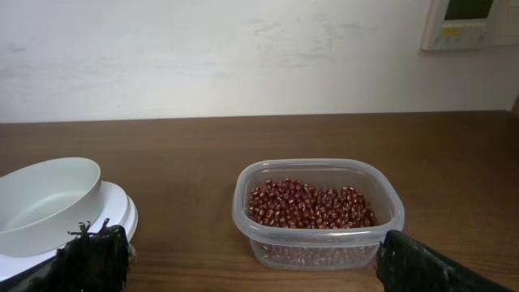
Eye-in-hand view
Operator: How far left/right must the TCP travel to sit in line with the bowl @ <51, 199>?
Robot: Left by 9.9 inches
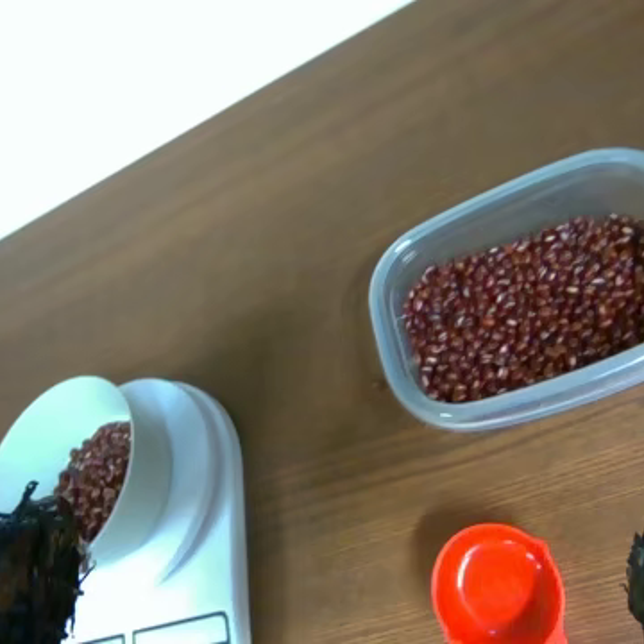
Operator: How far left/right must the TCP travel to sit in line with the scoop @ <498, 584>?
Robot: Right by 2.5 inches
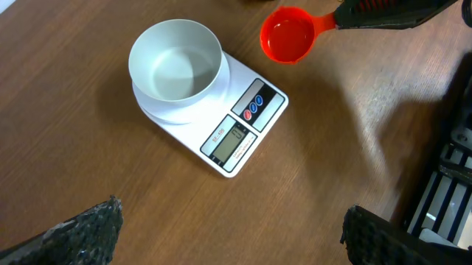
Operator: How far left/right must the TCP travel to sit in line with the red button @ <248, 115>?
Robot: Right by 0.7 inches
